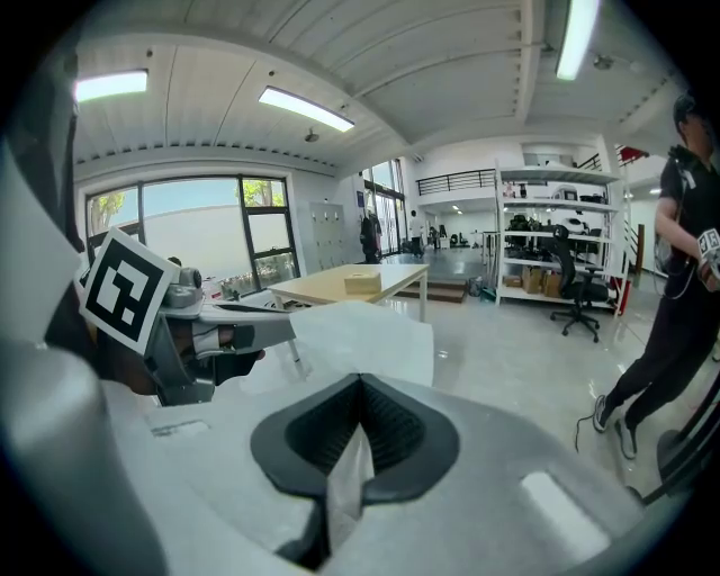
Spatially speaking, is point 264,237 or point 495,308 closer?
point 495,308

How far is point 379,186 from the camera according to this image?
4970mm

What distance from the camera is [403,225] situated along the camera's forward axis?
18.687ft

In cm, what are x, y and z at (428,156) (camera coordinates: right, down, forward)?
(208.1, -423.4, 438.4)

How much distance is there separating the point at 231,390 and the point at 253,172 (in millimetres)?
3219

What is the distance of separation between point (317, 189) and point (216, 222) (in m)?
2.072

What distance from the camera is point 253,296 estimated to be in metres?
2.598

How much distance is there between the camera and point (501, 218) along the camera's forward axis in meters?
1.675

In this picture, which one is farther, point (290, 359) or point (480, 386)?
point (290, 359)

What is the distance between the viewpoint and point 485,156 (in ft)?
11.137

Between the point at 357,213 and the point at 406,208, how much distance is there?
2.151m

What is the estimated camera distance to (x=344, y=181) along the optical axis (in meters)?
3.820

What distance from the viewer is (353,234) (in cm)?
426.3

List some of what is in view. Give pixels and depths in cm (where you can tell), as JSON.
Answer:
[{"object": "tissue", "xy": [361, 338]}, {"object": "box", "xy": [363, 282], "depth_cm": 79.1}]

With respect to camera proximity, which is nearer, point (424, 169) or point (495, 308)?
point (495, 308)

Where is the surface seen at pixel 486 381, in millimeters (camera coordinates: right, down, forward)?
(897, 657, 985)

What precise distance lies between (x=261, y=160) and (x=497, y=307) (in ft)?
13.803

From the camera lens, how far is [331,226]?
3.121 m
